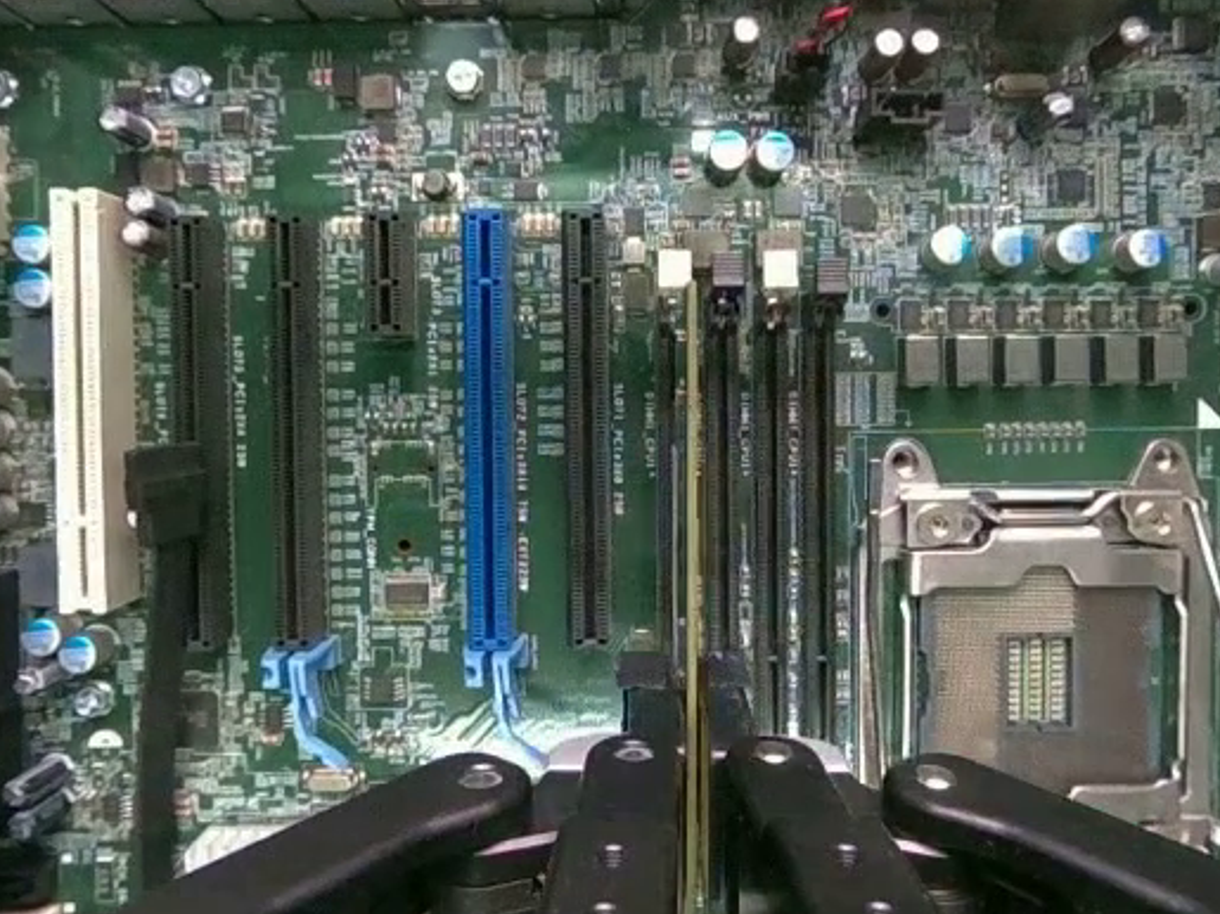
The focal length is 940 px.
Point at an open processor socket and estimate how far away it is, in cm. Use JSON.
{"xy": [1041, 647], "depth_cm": 20.0}
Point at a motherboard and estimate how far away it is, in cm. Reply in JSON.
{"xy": [399, 242], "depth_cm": 19.3}
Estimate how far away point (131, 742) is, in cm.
20.4
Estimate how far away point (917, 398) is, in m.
0.201
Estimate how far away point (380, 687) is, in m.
0.201
